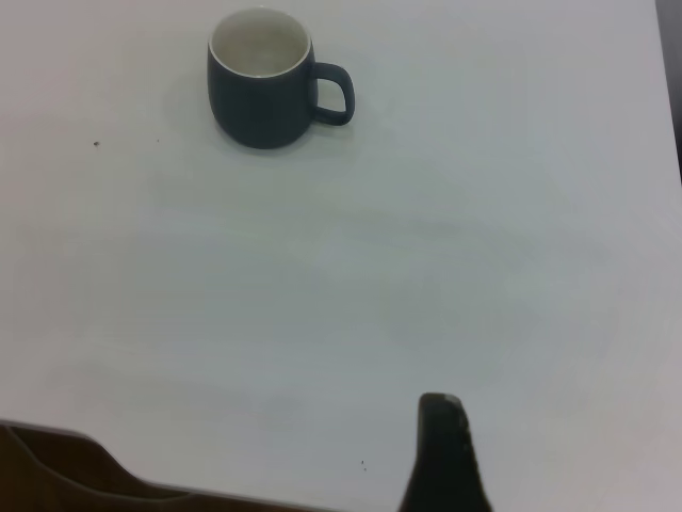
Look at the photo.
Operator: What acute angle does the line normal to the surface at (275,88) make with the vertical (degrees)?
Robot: approx. 84 deg
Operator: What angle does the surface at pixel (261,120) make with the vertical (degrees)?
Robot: approx. 4 deg
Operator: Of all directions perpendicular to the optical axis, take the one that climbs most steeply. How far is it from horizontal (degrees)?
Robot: approx. 29 deg
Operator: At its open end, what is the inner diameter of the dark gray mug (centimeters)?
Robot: approx. 7.7 cm
